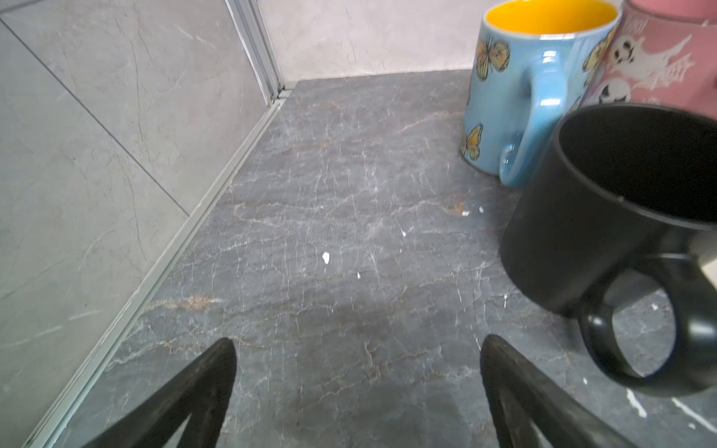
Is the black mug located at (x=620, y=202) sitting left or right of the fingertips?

Right, I think.

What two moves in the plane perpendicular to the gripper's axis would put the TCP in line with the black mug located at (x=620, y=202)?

The gripper should go 108mm to the right and 45mm up.

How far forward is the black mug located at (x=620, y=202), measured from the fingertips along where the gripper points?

30mm or so.

